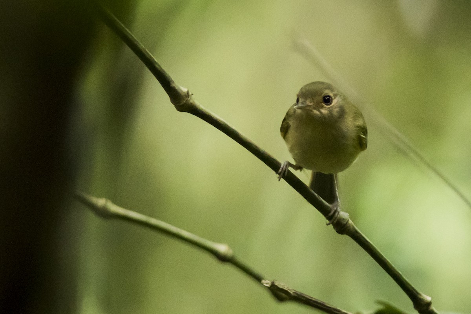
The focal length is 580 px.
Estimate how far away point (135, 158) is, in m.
0.331
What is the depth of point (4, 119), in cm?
17.9
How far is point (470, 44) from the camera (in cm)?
39.9
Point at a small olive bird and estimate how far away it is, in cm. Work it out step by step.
Pixel: (323, 137)
Endpoints: (320, 81), (329, 216)
Span in pixels = sqrt((329 - 320)^2 + (216 - 81)^2) = 135 px
Real span: about 7.2 cm
Distance = focal length * real span / span in pixels = 580 * 7.2 / 135 = 30.9 cm
